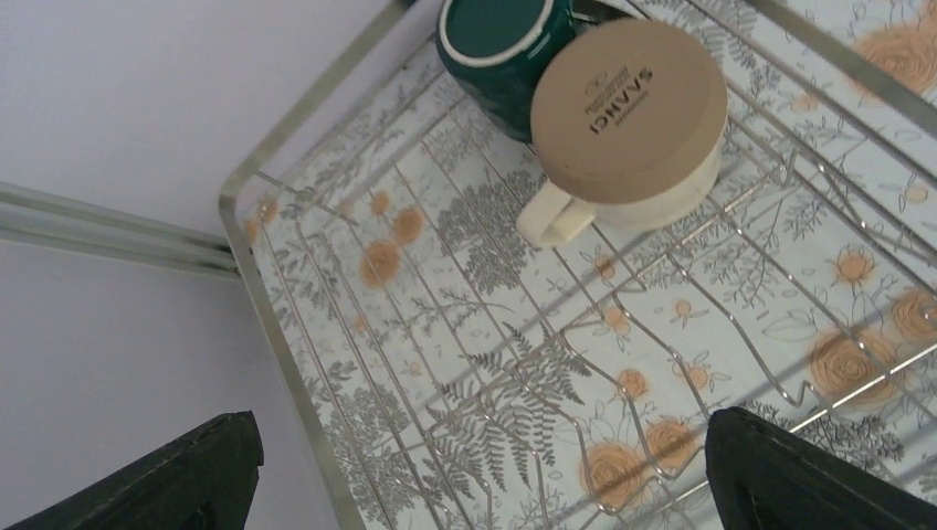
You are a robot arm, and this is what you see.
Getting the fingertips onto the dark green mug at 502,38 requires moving 12mm right, 73mm up and 210mm forward.
